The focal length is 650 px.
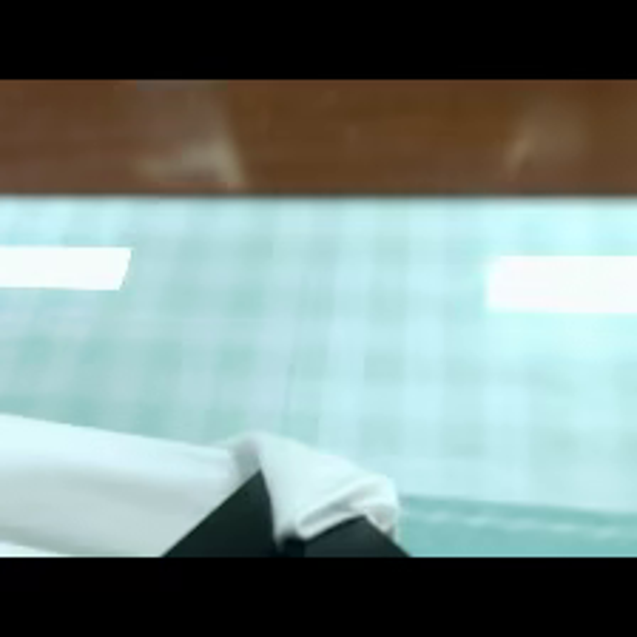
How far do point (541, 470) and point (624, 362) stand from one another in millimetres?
143

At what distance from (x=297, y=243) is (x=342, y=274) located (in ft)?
0.228

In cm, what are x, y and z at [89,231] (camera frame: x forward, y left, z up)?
(80.1, 23.0, 15.0)

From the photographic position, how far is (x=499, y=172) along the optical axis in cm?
74.2

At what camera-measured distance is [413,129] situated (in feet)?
2.522

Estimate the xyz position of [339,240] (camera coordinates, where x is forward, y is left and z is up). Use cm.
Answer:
(74.5, -7.2, 13.0)

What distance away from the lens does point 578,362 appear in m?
0.633

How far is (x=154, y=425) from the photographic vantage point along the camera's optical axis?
66.8 centimetres

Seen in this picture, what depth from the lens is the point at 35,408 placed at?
0.697 m

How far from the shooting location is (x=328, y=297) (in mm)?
713

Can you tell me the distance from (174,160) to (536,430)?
524 mm

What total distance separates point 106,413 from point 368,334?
28.6 centimetres

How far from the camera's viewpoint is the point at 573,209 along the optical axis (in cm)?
71.5

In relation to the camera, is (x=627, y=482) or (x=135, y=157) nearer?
(x=627, y=482)

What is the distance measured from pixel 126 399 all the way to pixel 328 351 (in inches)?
8.59

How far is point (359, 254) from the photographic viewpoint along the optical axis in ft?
2.404

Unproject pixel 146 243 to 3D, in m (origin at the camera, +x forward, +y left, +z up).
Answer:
(0.781, 0.156, 0.133)

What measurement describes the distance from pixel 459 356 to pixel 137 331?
1.133ft

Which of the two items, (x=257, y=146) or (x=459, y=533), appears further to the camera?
(x=257, y=146)

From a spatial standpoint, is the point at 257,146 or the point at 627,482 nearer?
the point at 627,482

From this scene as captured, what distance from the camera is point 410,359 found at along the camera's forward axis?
0.661 meters
